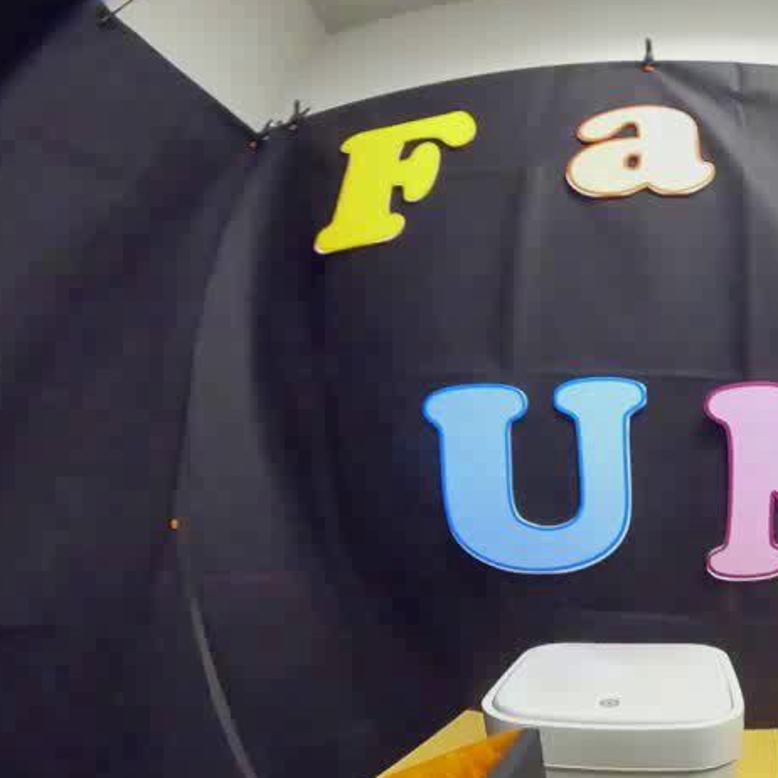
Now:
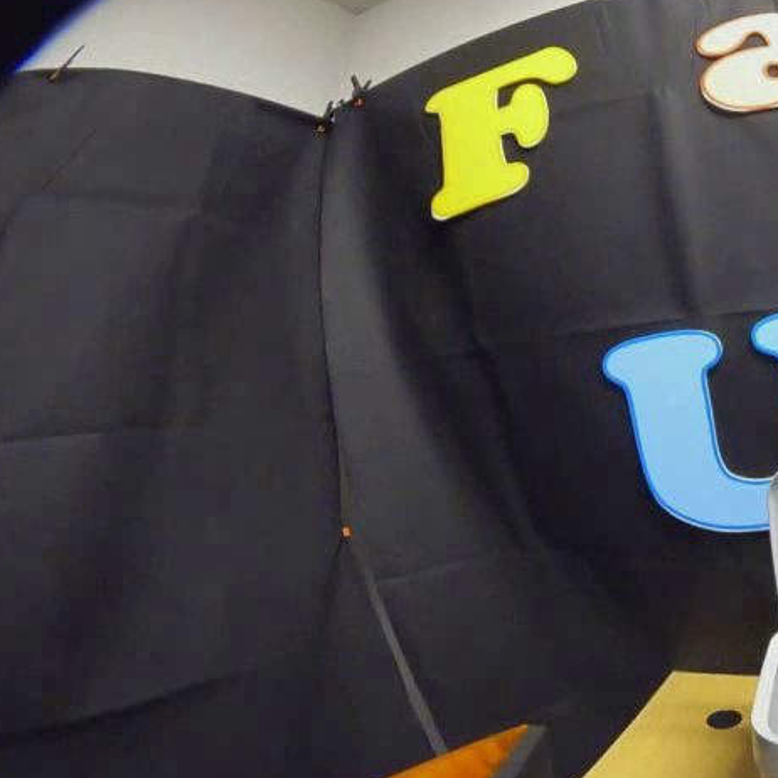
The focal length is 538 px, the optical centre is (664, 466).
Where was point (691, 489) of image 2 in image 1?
[485, 529]
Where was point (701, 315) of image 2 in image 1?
[514, 373]
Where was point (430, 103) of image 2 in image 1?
[346, 143]
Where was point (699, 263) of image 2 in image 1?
[522, 327]
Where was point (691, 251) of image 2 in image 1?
[518, 315]
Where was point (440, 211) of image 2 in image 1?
[322, 245]
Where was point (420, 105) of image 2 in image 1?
[338, 143]
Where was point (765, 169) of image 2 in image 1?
[598, 250]
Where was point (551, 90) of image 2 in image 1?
[446, 151]
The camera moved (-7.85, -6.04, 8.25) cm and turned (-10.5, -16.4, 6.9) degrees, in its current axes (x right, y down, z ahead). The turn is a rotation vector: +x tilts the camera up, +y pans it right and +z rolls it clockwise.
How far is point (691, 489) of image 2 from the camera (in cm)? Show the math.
Match in image 1: (485, 529)
Lens distortion: too large to triangulate
Depth ≈ 74.0 cm
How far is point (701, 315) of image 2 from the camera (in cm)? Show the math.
Match in image 1: (514, 373)
Lens distortion: too large to triangulate
Depth ≈ 67.2 cm
